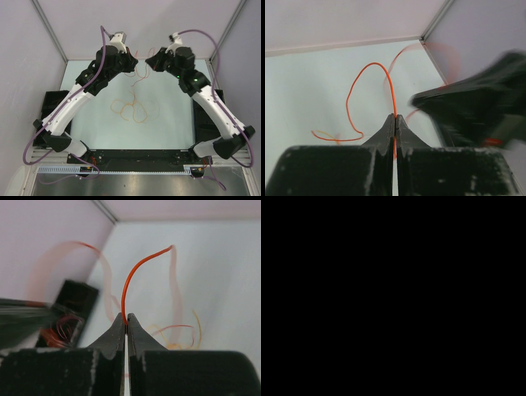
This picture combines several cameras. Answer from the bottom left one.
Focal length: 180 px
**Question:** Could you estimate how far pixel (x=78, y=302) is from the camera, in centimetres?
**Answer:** Roughly 72 centimetres.

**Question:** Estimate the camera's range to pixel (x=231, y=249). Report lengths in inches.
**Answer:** It's roughly 20 inches from the lens.

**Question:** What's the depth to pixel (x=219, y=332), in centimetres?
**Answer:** Looks like 45 centimetres.

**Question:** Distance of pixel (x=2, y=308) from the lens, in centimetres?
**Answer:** Roughly 13 centimetres from the viewpoint.

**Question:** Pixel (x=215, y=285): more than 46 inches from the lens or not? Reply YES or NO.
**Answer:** NO

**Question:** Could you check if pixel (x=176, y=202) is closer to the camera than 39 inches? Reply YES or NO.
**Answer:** YES

